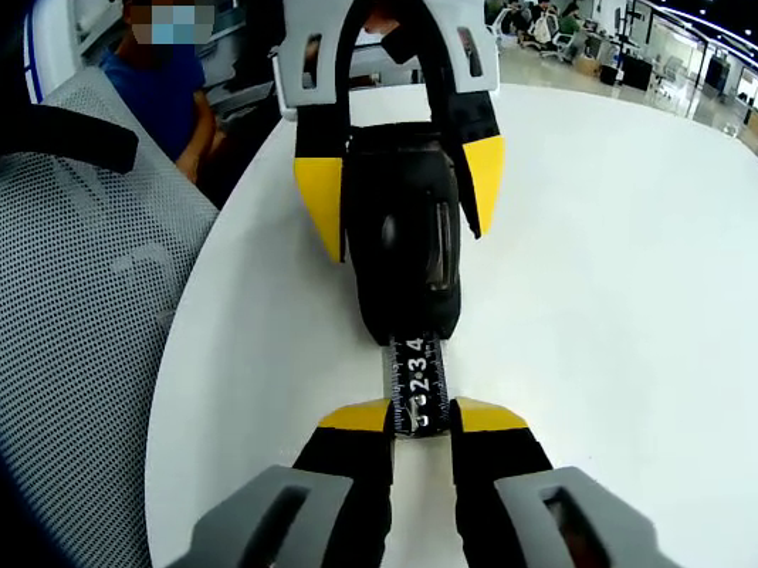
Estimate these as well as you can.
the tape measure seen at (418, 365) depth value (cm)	12.6
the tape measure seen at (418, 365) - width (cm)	2.2
